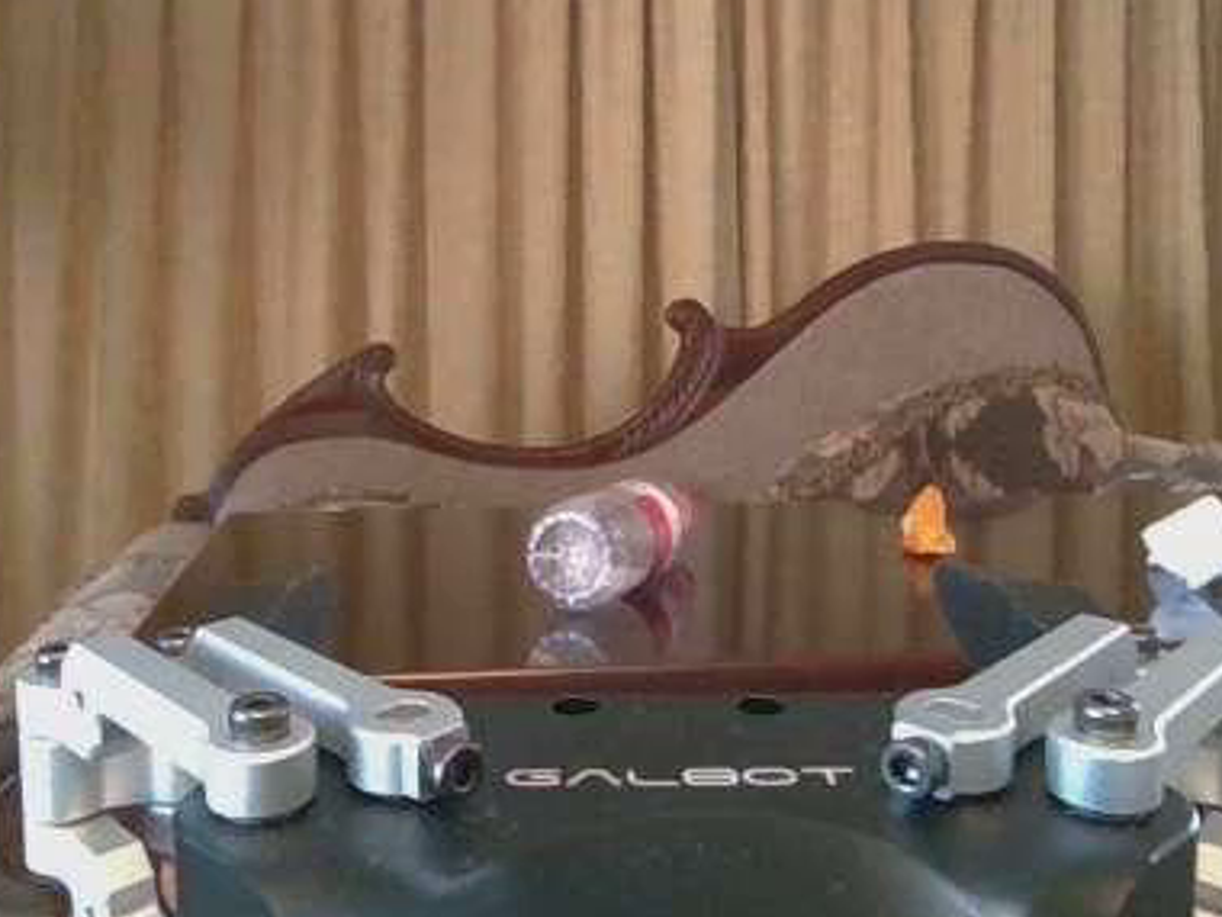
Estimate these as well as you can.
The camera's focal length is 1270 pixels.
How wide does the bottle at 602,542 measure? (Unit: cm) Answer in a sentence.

A grasp on the bottle at 602,542 requires a jaw opening of about 6.1 centimetres.

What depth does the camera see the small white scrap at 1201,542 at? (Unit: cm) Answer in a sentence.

Along the camera's viewing axis, the small white scrap at 1201,542 is 78.4 centimetres out.

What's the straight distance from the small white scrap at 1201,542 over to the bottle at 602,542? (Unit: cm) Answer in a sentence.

The Euclidean distance from the small white scrap at 1201,542 to the bottle at 602,542 measures 37.9 centimetres.

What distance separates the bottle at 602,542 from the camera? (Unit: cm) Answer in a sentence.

The bottle at 602,542 is at a depth of 72.3 centimetres.

